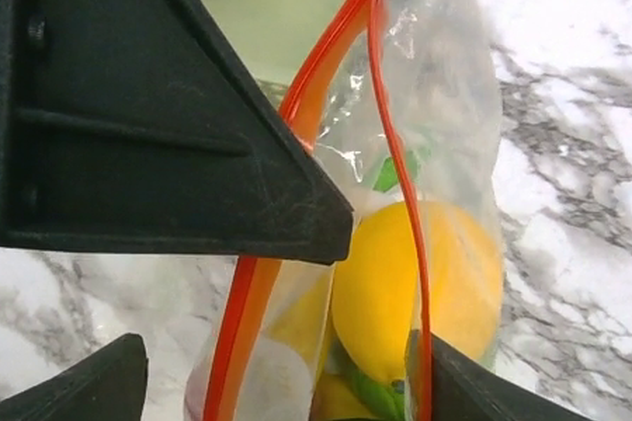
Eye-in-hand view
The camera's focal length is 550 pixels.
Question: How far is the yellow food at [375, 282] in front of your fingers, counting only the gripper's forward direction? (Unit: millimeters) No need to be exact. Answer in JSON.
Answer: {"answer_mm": 49}

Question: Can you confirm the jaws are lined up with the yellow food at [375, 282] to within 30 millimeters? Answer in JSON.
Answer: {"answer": false}

